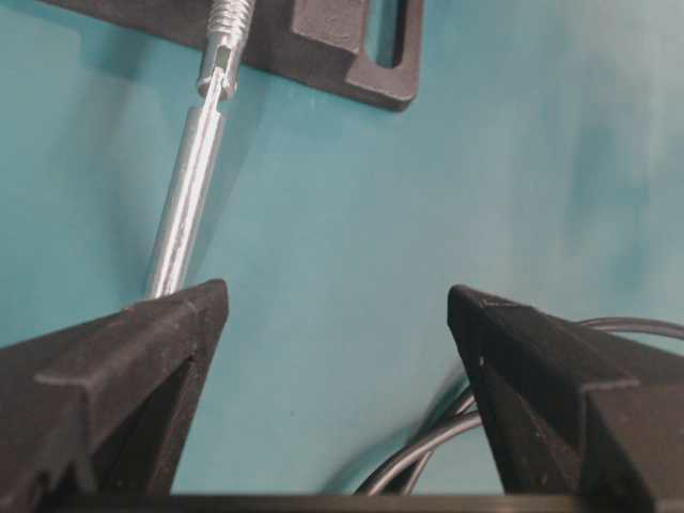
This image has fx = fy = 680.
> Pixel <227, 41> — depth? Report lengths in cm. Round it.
21
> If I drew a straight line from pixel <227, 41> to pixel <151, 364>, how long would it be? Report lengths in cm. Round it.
12
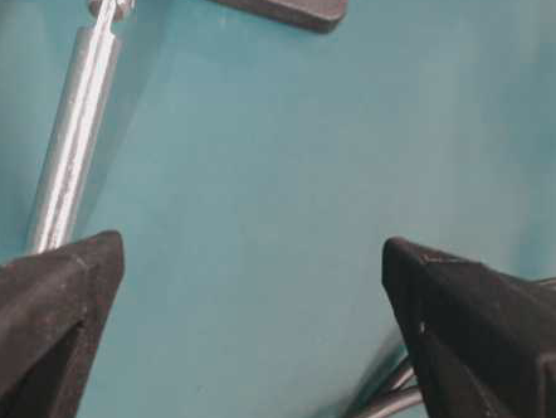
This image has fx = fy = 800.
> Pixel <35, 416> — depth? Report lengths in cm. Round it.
13
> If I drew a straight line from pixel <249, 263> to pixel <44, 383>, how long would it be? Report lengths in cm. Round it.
11
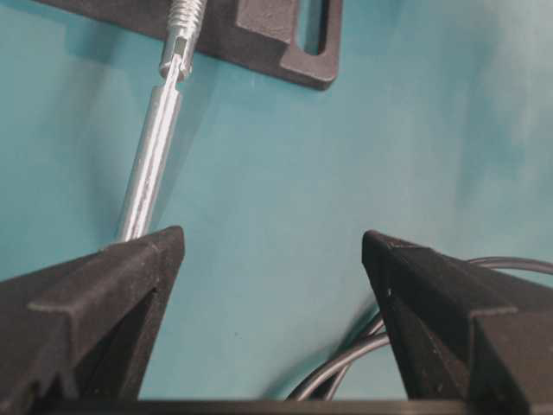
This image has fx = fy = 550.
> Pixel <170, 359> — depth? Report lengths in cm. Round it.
21
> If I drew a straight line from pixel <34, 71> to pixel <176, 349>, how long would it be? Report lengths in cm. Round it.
13
